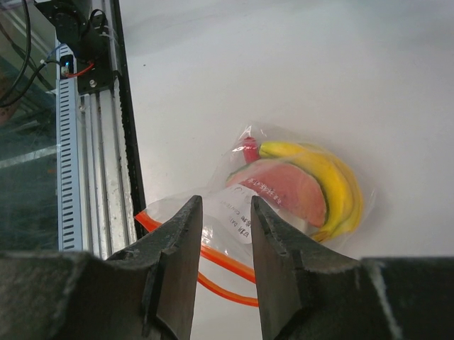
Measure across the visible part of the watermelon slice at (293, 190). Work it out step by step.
Physical size ≈ 12.6 cm
Opposite edges: (243, 167), (327, 206)
Size in the image = √((327 − 243)² + (206 − 167)²) = 93 px
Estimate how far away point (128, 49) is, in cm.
57.4
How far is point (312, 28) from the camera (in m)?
0.543
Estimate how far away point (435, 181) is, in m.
0.421
